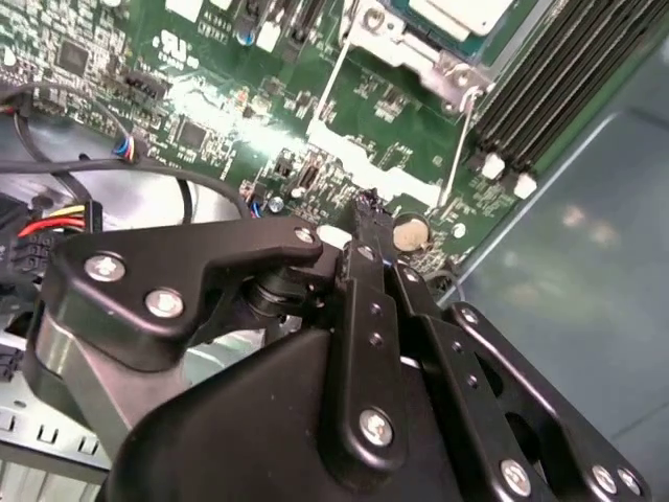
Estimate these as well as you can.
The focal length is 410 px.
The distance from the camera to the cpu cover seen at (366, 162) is 20.9 centimetres.
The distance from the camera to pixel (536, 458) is 9.3 centimetres.
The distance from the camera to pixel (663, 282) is 13.7 centimetres.
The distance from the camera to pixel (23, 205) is 16.7 centimetres.
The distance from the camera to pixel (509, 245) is 21.5 centimetres.
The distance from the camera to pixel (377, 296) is 10.1 centimetres.
